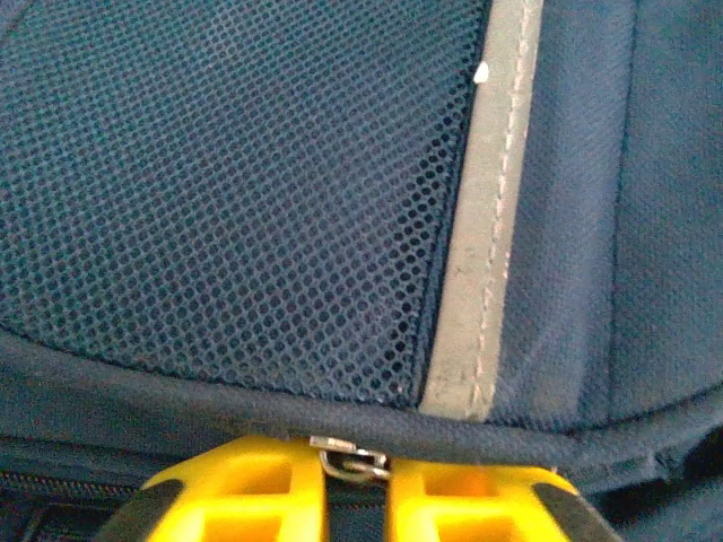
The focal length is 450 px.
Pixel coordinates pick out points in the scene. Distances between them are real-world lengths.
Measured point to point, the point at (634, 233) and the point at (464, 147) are 3.7 cm apart.
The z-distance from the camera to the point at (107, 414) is 8.6 cm.
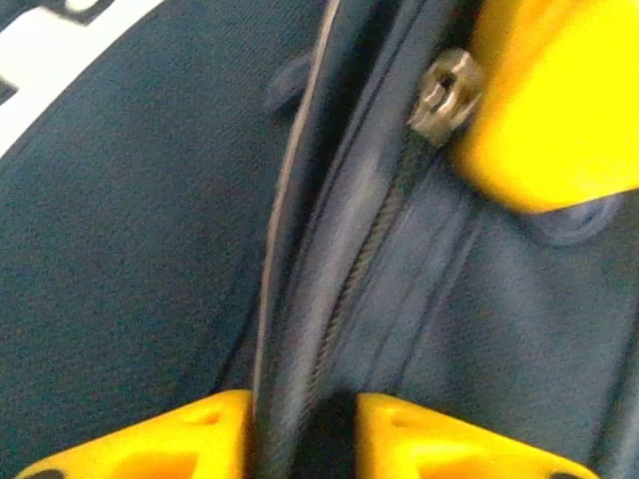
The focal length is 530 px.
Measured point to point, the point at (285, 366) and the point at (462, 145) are 4.9 cm apart.
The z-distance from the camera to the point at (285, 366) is 8.5 cm.
